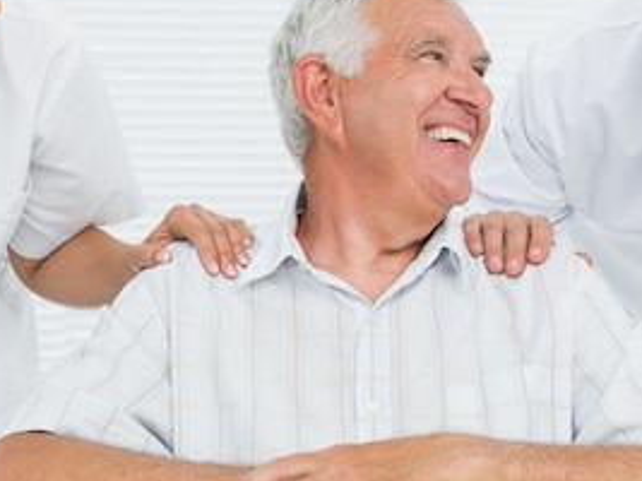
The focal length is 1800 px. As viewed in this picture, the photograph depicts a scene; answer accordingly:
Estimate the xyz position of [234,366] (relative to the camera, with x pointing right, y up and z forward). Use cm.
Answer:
(-10, -14, 204)

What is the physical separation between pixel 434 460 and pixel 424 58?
1.66 ft

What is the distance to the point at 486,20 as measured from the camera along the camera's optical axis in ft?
12.5

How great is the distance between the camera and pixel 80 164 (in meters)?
2.28

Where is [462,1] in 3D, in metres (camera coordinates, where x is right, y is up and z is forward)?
(0.17, 0.28, 2.14)

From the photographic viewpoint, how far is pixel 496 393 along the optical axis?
202 cm

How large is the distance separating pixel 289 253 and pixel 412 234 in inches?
5.8

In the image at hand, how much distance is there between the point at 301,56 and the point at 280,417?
0.42 meters

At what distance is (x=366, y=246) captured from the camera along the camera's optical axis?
212 centimetres

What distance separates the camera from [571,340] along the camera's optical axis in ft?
6.72

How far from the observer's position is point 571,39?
2352 millimetres

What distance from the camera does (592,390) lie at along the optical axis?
6.67 ft

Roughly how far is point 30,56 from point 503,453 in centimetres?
80

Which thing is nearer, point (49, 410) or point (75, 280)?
point (49, 410)

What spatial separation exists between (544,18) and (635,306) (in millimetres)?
1555

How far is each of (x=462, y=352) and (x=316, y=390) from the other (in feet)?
0.57

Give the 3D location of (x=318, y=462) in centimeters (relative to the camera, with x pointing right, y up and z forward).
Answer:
(0, -23, 183)

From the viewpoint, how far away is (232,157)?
12.3 feet

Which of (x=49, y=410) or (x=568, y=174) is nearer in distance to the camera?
(x=49, y=410)

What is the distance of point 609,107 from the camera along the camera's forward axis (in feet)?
7.52
